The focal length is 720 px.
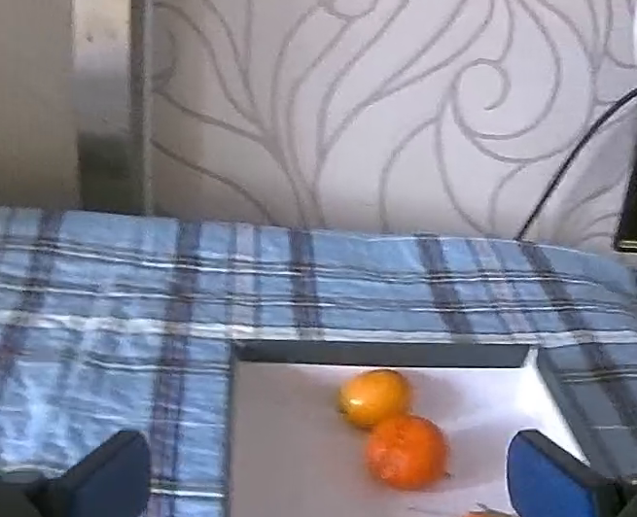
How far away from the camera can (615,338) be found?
473mm

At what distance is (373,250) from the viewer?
557mm

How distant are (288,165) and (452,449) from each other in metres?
0.39

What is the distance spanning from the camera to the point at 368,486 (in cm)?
33.8

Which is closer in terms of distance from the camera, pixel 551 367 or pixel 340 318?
pixel 551 367

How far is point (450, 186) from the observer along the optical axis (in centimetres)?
70.2

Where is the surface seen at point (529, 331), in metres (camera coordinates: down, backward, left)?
(0.050, -0.478, -0.144)

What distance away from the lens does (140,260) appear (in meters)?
0.51

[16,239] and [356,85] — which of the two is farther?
[356,85]

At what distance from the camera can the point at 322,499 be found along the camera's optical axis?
0.33m

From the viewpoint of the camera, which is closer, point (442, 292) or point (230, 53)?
point (442, 292)

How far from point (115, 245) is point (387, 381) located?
9.76 inches

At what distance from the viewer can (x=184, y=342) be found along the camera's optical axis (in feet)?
1.45

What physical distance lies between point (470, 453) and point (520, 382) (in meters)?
0.06

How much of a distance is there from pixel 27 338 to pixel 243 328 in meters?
0.14

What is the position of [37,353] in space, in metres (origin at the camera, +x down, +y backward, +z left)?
(0.058, -0.418, 0.173)

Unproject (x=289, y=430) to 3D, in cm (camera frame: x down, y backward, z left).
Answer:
(8.9, -36.7, 1.5)

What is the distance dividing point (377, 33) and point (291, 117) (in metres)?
0.11

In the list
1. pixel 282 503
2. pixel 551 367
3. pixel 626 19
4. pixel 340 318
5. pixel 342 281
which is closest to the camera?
pixel 282 503

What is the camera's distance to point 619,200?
71.2cm

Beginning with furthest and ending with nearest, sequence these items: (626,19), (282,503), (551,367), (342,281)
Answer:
(626,19)
(342,281)
(551,367)
(282,503)

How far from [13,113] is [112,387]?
32.3 cm

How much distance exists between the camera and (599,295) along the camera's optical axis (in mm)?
524
